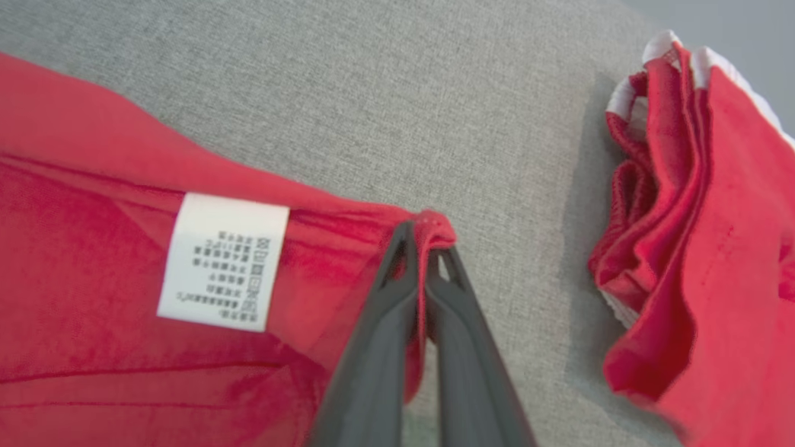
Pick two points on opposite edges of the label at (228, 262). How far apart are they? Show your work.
True size ≈ 2.5 cm
Edge pixels: (168, 251), (277, 272)
Apparent size = √((277 - 168)² + (272 - 251)²) = 111 px
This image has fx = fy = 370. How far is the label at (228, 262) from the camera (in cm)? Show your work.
Distance from the camera = focal length × true size / apparent size = 370 × 2.5 / 111 = 8.3 cm
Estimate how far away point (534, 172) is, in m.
0.175
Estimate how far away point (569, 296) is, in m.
0.164
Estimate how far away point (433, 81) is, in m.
0.170
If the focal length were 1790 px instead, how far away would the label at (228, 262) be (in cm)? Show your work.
Distance from the camera = focal length × true size / apparent size = 1790 × 2.5 / 111 = 40.3 cm
